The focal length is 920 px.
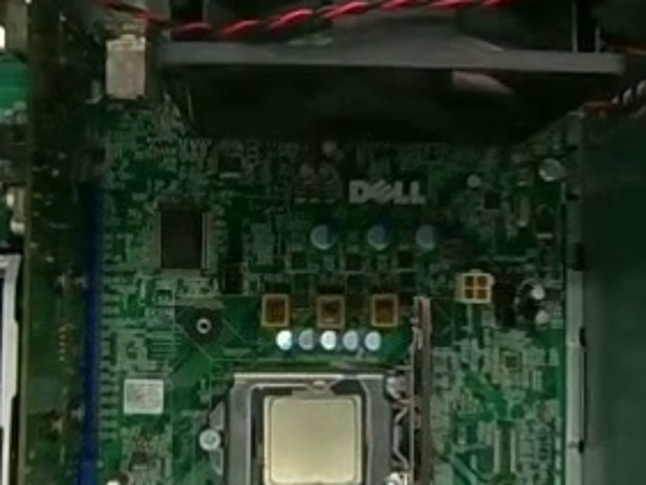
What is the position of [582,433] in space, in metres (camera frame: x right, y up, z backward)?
(0.092, -0.068, -0.318)

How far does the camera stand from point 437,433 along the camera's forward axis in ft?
1.020

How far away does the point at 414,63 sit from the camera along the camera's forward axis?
17.1 centimetres

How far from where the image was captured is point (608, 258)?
29.8 cm

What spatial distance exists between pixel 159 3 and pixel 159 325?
0.136 metres

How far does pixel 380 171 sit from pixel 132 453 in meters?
0.127

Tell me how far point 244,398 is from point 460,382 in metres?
0.074

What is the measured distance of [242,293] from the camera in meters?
0.311

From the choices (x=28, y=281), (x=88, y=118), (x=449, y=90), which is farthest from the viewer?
(x=88, y=118)

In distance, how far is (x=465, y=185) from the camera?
316 millimetres

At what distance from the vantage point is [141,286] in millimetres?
311

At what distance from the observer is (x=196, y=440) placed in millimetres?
309

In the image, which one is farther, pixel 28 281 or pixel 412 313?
pixel 412 313

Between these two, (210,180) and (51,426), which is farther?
(210,180)

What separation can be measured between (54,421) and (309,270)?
9.7cm

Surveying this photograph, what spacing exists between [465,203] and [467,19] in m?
0.149

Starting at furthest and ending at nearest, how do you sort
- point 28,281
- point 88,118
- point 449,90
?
point 88,118
point 28,281
point 449,90

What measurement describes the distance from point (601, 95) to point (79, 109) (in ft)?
0.536

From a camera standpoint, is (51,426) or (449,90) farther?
(51,426)

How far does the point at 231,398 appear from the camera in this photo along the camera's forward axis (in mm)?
306

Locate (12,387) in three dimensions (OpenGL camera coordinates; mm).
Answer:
(-80, -37, -239)

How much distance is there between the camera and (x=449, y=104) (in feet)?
0.713

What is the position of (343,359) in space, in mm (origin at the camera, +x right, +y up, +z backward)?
(7, -40, -311)
